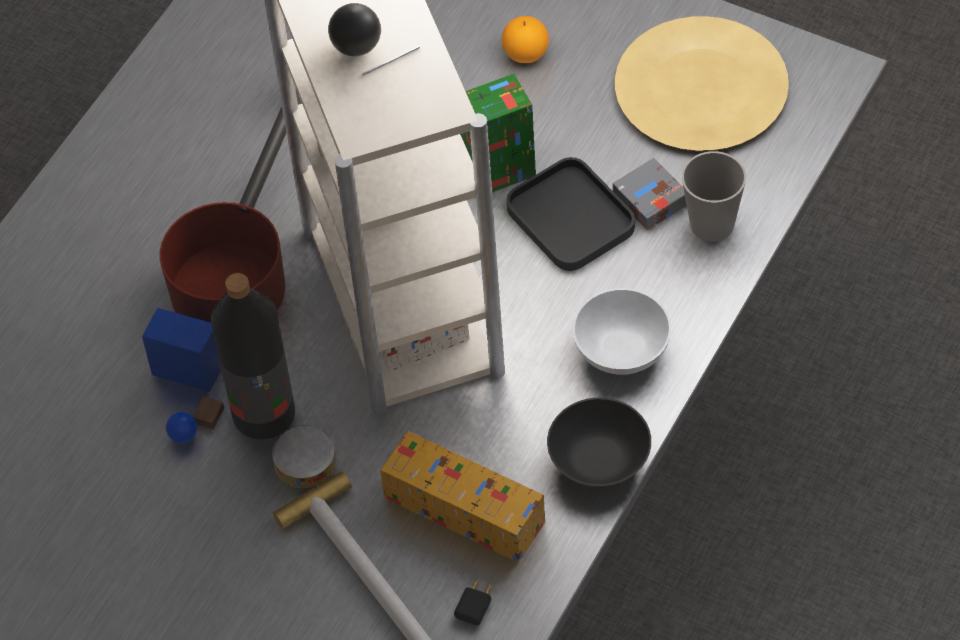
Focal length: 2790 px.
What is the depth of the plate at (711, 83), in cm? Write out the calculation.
True size ≈ 25.5 cm
Endpoints: (615, 83), (787, 83)
Size in pixels = 787 − 615 = 172 px
Depth = focal length × true size / size in pixels = 2790 × 25.5 / 172 = 413.6 cm
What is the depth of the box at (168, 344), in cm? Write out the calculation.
True size ≈ 11.0 cm
Endpoints: (142, 337), (218, 359)
Size in pixels = √((218 − 142)² + (359 − 337)²) = 79 px
Depth = focal length × true size / size in pixels = 2790 × 11.0 / 79 = 388.5 cm
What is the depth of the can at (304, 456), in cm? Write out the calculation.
True size ≈ 8.8 cm
Endpoints: (304, 425), (304, 487)
Size in pixels = 487 − 425 = 62 px
Depth = focal length × true size / size in pixels = 2790 × 8.8 / 62 = 396.0 cm
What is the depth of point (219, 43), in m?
4.254
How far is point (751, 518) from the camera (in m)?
4.691
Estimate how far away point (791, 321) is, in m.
4.916
